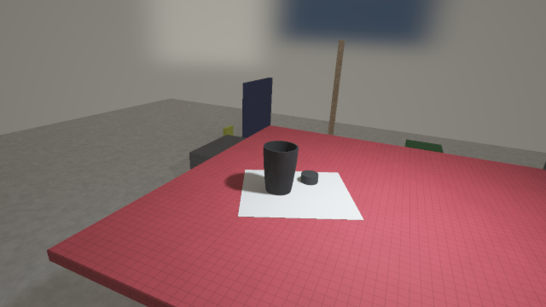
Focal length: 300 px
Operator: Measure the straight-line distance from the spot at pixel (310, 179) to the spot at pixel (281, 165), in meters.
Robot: 0.139
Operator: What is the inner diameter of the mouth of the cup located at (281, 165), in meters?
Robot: 0.085
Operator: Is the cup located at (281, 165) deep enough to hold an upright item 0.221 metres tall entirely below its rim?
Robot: no
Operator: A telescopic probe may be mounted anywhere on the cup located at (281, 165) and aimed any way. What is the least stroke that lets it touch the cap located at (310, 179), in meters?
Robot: 0.045
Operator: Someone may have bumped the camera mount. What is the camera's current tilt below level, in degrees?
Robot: 21
